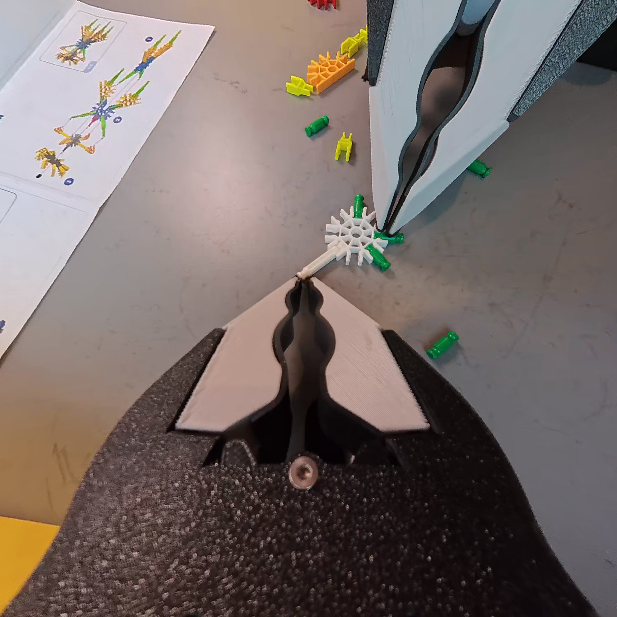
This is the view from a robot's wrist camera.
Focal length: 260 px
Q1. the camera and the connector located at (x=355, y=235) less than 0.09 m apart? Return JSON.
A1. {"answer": false}

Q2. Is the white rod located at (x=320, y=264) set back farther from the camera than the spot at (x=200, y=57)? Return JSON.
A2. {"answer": false}

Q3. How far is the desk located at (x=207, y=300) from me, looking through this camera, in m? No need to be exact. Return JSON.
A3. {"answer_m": 0.16}

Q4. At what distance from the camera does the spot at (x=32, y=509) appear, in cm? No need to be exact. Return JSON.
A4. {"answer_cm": 13}

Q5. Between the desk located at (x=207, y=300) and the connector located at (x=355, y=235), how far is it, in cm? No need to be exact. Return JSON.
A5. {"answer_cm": 10}

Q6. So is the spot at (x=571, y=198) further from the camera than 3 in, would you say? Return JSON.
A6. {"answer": true}

